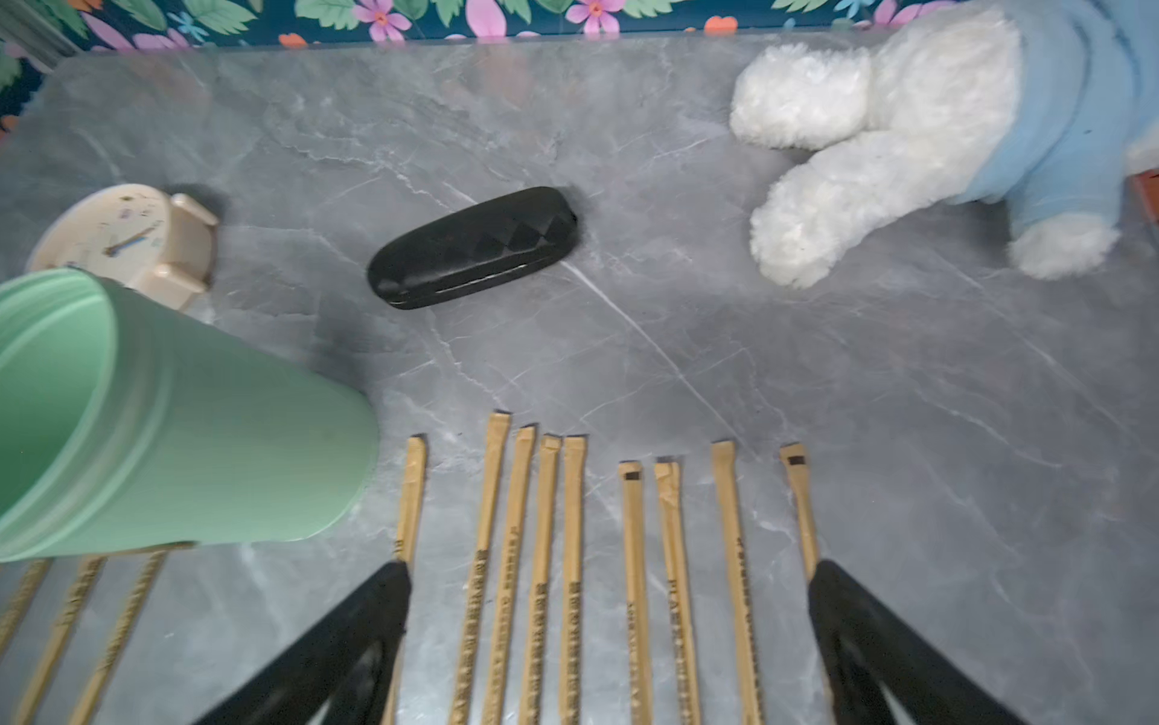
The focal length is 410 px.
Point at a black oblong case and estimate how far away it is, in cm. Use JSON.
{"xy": [517, 232], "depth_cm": 30.2}
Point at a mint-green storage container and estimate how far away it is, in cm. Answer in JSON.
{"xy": [171, 436], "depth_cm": 16.7}
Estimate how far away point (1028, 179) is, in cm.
23.8
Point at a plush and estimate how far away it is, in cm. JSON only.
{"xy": [1004, 101], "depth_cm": 21.6}
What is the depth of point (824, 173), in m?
0.259
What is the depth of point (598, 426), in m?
0.283
